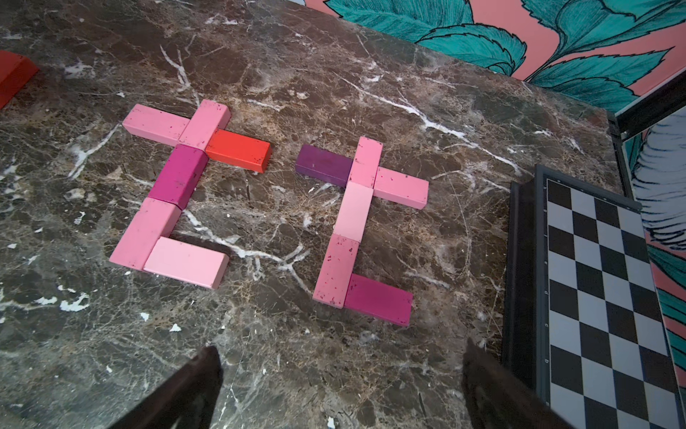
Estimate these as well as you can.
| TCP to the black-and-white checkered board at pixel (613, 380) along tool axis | 0.063 m. |
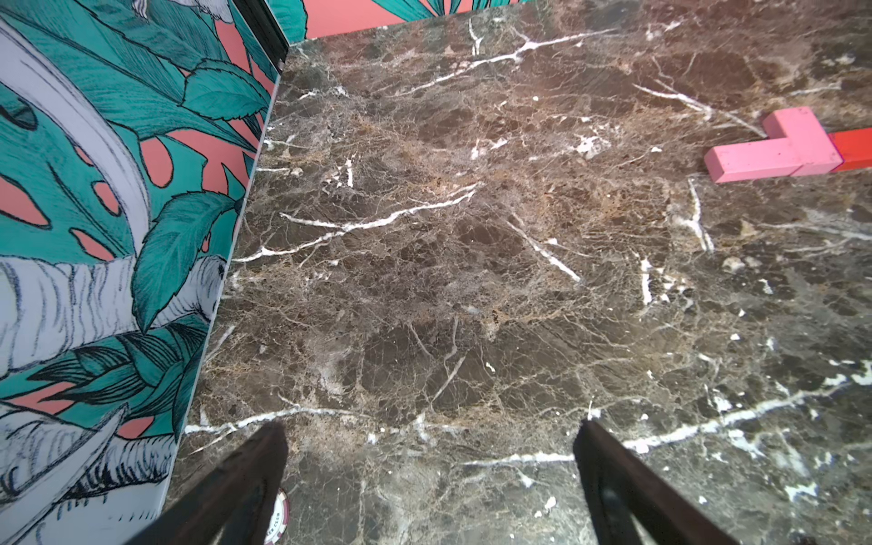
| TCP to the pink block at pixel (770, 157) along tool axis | 0.219 m. |
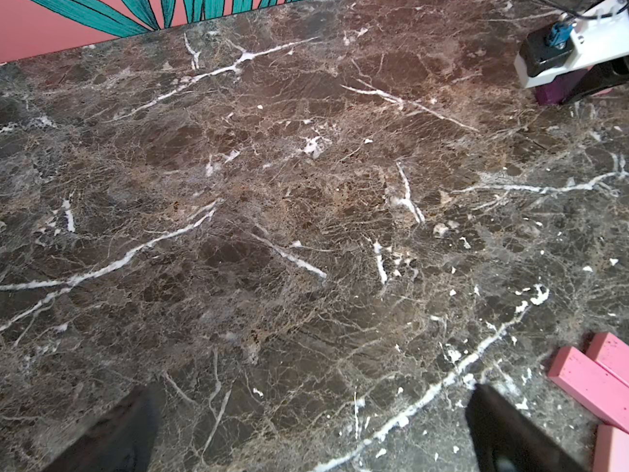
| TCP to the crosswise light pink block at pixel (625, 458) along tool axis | 0.074 m. |
